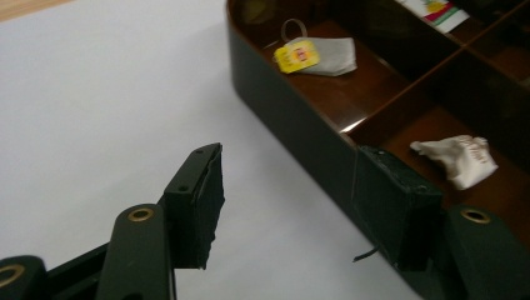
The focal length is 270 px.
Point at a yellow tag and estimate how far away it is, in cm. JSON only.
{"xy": [296, 56], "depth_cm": 22.4}
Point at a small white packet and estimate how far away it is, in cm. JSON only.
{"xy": [460, 151], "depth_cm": 16.4}
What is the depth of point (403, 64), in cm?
22.4
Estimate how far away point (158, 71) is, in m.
0.22
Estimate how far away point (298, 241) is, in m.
0.17
